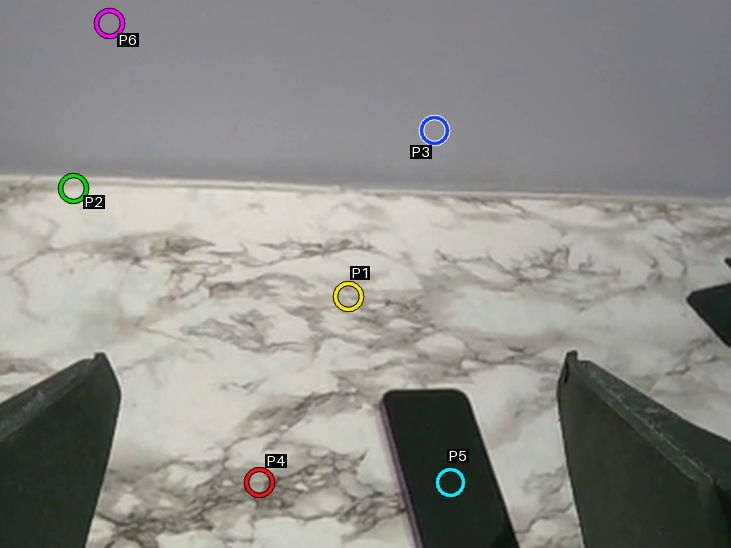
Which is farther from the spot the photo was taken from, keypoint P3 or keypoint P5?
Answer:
Keypoint P3.
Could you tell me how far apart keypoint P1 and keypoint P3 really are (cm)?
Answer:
20.2 cm.
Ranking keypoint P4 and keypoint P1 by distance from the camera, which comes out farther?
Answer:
Keypoint P1.
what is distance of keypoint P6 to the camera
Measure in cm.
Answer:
61.7 cm.
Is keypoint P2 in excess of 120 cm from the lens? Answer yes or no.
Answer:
No.
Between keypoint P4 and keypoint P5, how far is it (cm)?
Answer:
13.3 cm.
